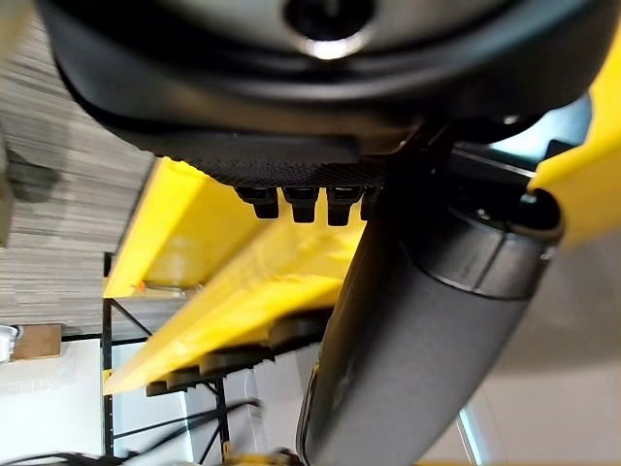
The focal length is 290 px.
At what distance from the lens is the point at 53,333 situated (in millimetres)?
1630

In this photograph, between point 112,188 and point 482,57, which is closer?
point 482,57

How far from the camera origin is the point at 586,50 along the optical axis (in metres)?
0.042

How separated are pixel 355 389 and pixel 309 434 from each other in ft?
0.173

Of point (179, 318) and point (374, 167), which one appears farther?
point (179, 318)

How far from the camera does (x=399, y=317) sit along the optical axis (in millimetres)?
70

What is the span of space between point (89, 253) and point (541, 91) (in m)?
1.443

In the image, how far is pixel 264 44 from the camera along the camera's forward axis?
1.76 inches

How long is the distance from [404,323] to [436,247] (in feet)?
0.070

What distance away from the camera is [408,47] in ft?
0.140

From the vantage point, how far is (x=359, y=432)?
0.093 metres

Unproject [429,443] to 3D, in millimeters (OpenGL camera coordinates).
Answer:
(31, -59, -86)

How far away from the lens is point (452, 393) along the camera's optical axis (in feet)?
0.236

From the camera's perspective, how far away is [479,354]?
0.063m

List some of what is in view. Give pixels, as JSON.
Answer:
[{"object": "shelf", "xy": [193, 233]}]

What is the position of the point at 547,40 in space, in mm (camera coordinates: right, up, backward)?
(32, 29, -41)

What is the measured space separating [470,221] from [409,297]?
0.070 feet

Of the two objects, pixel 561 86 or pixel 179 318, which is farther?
pixel 179 318
